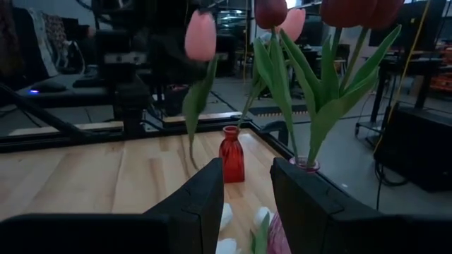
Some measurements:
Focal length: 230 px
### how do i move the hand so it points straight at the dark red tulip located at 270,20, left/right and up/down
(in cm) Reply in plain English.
In the plane perpendicular to the gripper's axis, the tool must move to align with the dark red tulip located at 270,20 by 2.6 centimetres to the right and 7.4 centimetres up.

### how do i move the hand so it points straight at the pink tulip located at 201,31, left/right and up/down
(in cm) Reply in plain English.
In the plane perpendicular to the gripper's axis, the tool must move to align with the pink tulip located at 201,31 by 3.7 centimetres to the left and 6.6 centimetres up.

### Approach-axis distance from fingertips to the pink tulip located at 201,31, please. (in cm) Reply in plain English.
The pink tulip located at 201,31 lies ahead of the gripper tips, along the gripper axis, by 15.5 centimetres.

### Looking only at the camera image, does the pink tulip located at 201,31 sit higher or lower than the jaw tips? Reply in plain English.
In the camera image, the pink tulip located at 201,31 appears higher than the jaw tips.

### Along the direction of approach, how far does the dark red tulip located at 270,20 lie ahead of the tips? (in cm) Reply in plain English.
The approach-axis offset between the TCP and the dark red tulip located at 270,20 is 12.3 centimetres.

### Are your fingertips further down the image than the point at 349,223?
No.

